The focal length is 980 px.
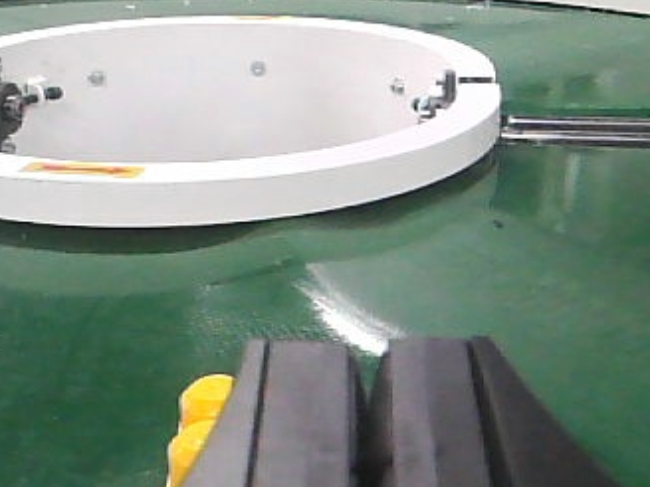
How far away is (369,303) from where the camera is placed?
567 millimetres

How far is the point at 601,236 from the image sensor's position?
65.8 cm

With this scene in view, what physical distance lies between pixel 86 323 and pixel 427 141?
30.7 cm

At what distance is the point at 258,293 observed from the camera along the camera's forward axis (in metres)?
0.580

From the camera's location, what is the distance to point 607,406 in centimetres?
46.8

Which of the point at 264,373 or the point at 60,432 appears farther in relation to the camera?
the point at 60,432

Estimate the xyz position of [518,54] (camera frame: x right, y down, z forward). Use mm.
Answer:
(245, -240, 1219)

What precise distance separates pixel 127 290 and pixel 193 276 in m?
0.040

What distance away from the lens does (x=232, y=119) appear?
1231 mm

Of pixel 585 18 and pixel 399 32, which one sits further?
pixel 585 18

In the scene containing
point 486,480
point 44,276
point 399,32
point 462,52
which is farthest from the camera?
point 399,32

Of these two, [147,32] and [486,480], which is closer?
[486,480]

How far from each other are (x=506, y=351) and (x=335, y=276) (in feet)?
0.413

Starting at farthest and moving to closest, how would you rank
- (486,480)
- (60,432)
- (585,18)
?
(585,18), (60,432), (486,480)

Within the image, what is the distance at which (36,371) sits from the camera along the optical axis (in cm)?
50.5

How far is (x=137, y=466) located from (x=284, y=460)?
351 mm

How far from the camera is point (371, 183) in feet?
2.306

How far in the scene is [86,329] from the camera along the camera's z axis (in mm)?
543

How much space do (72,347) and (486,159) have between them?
0.414 meters

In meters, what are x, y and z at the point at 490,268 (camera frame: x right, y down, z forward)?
(0.103, 0.015, 0.612)

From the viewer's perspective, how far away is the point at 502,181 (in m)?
0.761

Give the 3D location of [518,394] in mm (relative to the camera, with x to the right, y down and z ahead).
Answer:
(21, 17, 110)

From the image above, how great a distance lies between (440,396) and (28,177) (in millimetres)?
603
